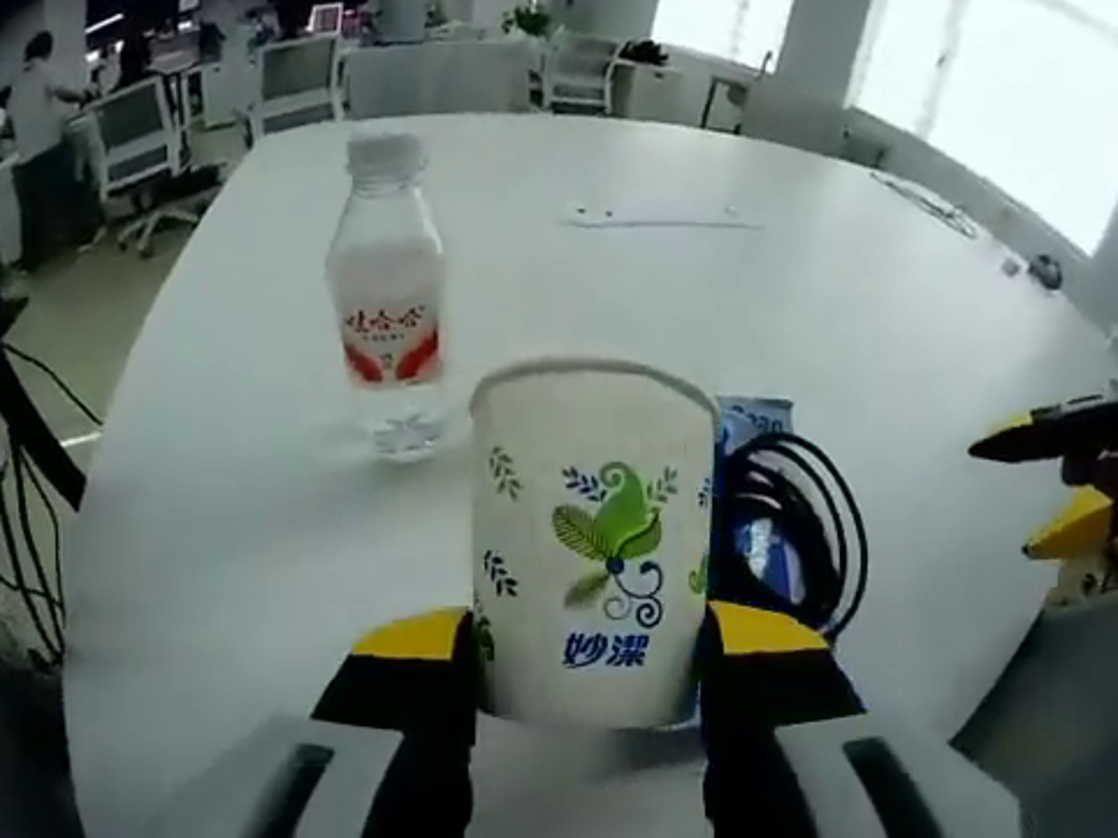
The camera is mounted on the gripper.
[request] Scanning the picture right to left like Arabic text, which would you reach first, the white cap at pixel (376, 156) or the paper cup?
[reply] the paper cup
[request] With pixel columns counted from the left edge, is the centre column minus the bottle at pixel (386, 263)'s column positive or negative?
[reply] positive
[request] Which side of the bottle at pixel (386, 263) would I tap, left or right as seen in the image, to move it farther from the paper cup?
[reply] right
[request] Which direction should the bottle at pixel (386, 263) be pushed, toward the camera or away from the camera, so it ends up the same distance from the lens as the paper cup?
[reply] toward the camera
